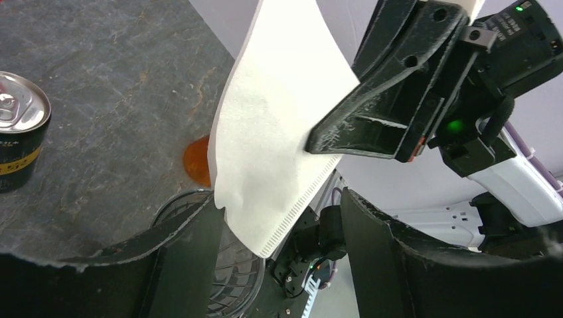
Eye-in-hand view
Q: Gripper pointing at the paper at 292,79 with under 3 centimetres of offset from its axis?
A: no
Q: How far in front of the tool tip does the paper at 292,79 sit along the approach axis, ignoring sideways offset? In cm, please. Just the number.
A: 4.0
